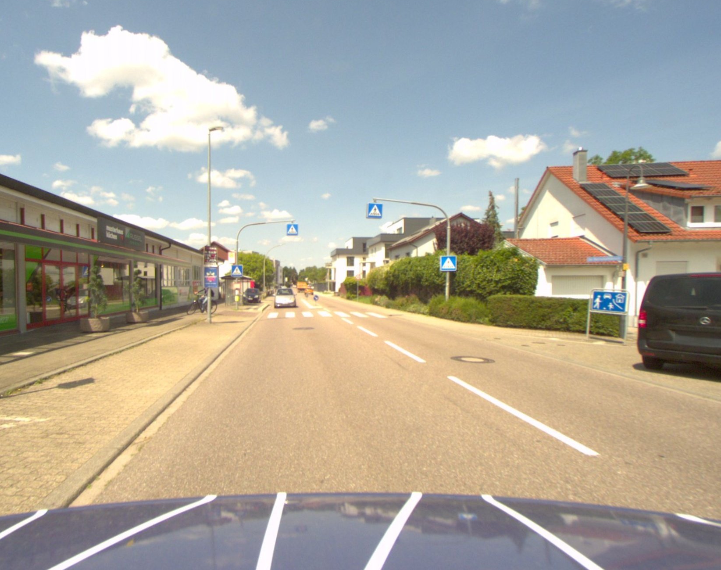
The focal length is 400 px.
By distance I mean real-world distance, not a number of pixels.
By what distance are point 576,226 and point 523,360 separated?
1585 centimetres

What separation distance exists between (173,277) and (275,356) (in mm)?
20786

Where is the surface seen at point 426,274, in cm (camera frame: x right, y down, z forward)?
(368, -62, 2575)

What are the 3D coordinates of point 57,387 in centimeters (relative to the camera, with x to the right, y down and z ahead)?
(-486, 165, 555)

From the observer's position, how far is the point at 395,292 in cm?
3416

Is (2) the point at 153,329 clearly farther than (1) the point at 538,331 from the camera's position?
No

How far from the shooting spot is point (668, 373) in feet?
30.5

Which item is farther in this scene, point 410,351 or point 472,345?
point 472,345

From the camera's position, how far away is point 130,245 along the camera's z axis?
1370 cm

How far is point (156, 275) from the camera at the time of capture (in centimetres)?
2333

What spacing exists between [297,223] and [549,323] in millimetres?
15803

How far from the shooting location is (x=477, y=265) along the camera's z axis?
19457mm

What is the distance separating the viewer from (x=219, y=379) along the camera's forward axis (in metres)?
7.12

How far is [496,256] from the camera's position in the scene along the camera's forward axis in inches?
718

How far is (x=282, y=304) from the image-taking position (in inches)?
1194

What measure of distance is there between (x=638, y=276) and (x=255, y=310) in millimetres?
19593

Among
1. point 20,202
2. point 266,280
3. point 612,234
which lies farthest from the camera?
point 266,280

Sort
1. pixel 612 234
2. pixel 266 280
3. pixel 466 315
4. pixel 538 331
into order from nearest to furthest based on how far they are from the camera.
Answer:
pixel 538 331
pixel 466 315
pixel 612 234
pixel 266 280

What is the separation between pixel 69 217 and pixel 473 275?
1710cm

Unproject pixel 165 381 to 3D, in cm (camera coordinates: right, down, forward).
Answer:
(-350, 172, 655)

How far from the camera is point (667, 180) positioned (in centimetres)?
2353

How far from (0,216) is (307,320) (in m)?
13.1
